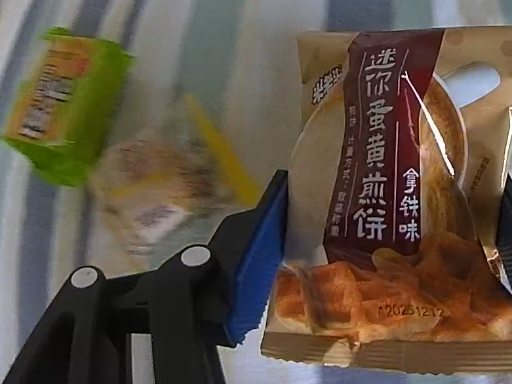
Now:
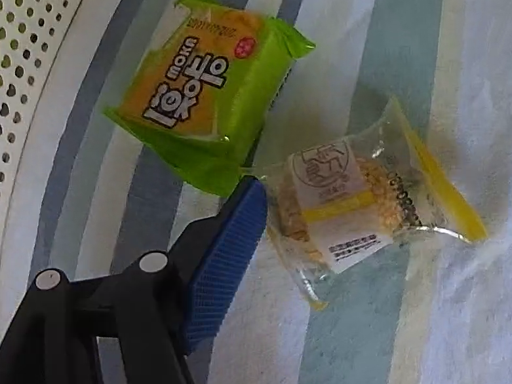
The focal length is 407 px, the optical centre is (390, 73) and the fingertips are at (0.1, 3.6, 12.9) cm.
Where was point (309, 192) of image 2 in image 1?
[120, 176]
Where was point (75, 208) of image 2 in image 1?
out of view
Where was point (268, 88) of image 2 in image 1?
[104, 98]
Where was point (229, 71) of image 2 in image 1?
[73, 88]
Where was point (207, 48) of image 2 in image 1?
[60, 72]
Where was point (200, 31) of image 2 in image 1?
[55, 59]
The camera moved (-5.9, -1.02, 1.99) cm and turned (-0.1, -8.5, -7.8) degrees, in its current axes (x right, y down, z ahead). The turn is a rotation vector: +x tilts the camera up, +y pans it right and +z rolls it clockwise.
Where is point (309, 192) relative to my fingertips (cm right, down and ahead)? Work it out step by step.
Match in image 1: (120, 176)
Lens distortion: too large to triangulate
Depth by eye ≈ 11.3 cm
Right of the camera ≈ -2.4 cm
Down from the camera ≈ 3.5 cm
Offset = (right, down, depth) − fingertips = (-2.4, 3.5, 11.3) − (0.1, 3.6, 12.9) = (-2.5, -0.1, -1.6) cm
Would the fingertips close on that exact spot? maybe
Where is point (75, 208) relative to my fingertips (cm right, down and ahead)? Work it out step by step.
Match in image 1: out of view, so can't triangulate
Depth by eye ≈ 13.7 cm
Right of the camera ≈ -14.6 cm
Down from the camera ≈ 6.2 cm
Offset = (right, down, depth) − fingertips = (-14.6, 6.2, 13.7) − (0.1, 3.6, 12.9) = (-14.7, 2.6, 0.8) cm
Would the fingertips close on that exact spot? no
